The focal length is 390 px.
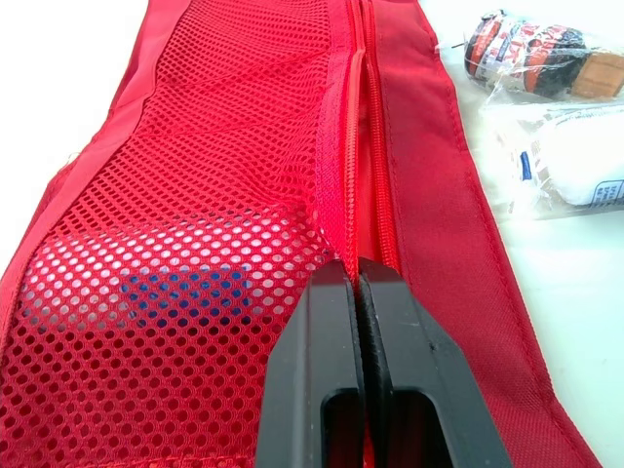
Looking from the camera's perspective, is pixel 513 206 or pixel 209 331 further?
pixel 513 206

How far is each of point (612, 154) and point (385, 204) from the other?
2.89 inches

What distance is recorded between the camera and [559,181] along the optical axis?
128 millimetres

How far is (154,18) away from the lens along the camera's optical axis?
0.784ft

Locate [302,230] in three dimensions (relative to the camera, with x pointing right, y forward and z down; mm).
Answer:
(-3, 118, -1)

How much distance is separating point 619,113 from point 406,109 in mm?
77

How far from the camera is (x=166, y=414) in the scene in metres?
0.10

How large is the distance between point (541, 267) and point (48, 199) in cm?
20.9

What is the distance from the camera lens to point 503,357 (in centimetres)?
11.3

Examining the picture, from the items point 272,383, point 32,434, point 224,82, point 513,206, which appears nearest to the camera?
point 272,383

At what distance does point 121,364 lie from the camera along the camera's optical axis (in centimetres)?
10.8

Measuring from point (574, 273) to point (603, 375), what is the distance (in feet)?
0.11

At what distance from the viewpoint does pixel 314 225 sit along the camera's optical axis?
116 millimetres

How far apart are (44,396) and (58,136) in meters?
0.17

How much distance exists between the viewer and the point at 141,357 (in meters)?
0.11

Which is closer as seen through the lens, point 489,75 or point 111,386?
point 111,386

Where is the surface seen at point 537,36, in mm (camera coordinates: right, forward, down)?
(94, 156, -82)

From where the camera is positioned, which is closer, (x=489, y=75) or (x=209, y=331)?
(x=209, y=331)

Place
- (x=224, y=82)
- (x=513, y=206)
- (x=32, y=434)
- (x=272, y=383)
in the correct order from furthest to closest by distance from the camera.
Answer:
(x=224, y=82), (x=513, y=206), (x=32, y=434), (x=272, y=383)

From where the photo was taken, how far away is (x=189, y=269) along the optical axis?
12.0 centimetres

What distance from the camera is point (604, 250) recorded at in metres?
0.13

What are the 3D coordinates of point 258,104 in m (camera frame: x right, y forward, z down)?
(-0.025, 0.174, -0.059)
